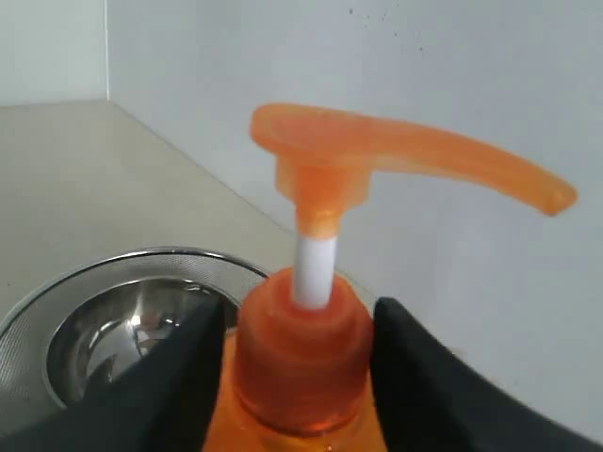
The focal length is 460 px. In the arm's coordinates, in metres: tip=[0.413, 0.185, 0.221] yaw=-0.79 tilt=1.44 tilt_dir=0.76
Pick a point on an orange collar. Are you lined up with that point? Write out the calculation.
Orange collar: pixel (301, 358)
Spot straight below the gripper: (298, 328)
Offset right in the picture ≈ -0.001 m
Offset up in the picture ≈ -0.018 m
Picture right, in the arm's axes = (cos(yaw), sin(yaw)) = (cos(-0.79), sin(-0.79)) = (0.704, -0.710)
Picture up, in the arm's axes = (-sin(yaw), cos(yaw)) = (0.710, 0.704)
Move = offset right * picture right + offset up * picture up = -0.001 * (0.704, -0.710) + (-0.018) * (0.710, 0.704) = (-0.013, -0.012) m
Target = tip + move = (0.413, 0.185) + (-0.013, -0.012) = (0.400, 0.173) m
Length of the move = sqrt((-0.013)^2 + (-0.012)^2) = 0.018 m
Lined up (within 0.02 m)? 0.018 < 0.02, so yes
